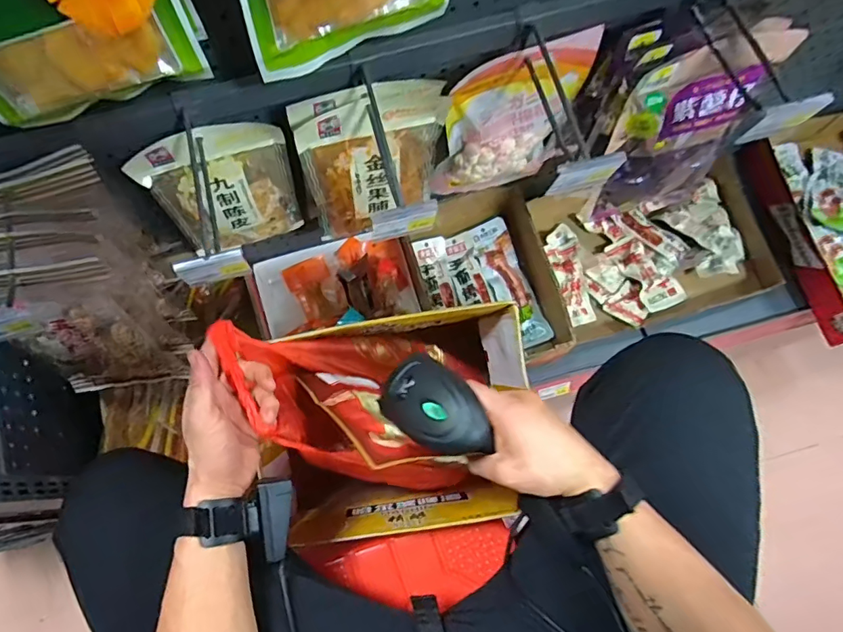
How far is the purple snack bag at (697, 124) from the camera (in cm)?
61.2
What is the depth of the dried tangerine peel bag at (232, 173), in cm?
62.0
